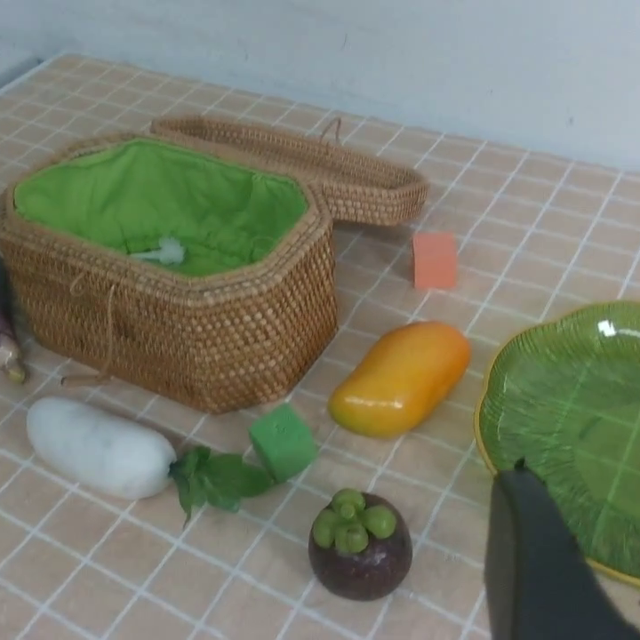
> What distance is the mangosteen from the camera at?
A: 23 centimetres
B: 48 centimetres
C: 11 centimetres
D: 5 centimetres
B
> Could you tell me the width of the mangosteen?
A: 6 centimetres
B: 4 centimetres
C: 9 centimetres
A
